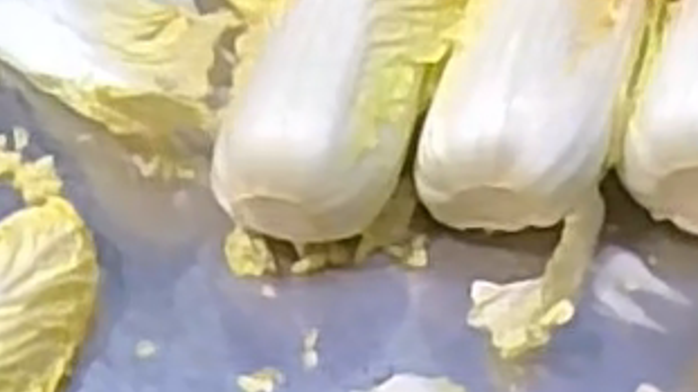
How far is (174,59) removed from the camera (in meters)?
0.60

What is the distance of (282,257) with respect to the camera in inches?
21.92

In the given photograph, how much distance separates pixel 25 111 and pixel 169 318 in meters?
0.11

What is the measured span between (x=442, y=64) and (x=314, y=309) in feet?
0.34

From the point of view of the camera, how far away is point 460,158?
52.8cm

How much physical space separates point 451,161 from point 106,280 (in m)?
0.14

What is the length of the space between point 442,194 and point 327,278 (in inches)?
2.24

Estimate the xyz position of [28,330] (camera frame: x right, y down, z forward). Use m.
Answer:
(-0.112, 0.047, 0.512)

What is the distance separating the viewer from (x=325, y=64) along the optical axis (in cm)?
53.4

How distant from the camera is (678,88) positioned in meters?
0.53

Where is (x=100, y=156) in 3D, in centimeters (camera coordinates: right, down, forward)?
(-10.0, -1.6, 59.1)

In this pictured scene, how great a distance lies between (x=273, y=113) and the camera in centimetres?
52.1

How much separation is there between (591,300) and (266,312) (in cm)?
12.3

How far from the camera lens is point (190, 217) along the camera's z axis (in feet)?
1.88

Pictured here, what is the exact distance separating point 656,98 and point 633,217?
0.183 feet

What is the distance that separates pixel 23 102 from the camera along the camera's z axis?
1.963ft

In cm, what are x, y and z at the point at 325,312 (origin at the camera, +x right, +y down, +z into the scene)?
(-0.9, 4.4, 55.4)

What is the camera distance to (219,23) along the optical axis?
609 mm
